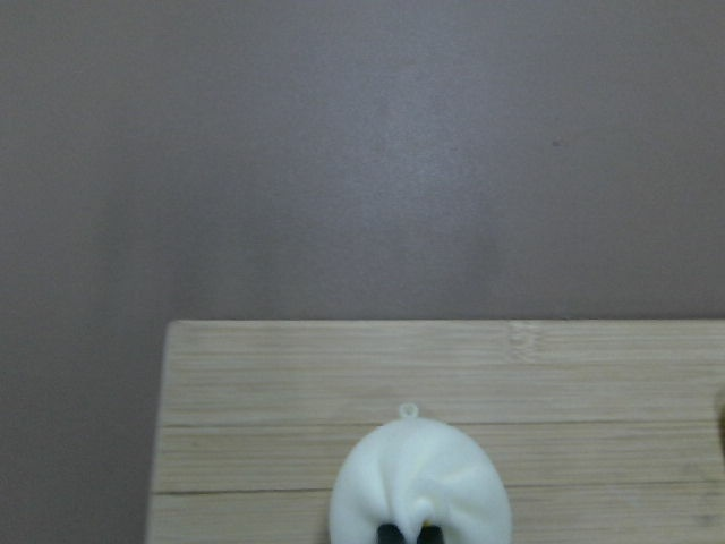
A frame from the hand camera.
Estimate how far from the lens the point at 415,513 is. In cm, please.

15

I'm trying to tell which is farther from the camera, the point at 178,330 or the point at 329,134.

point at 329,134

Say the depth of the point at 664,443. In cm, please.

21

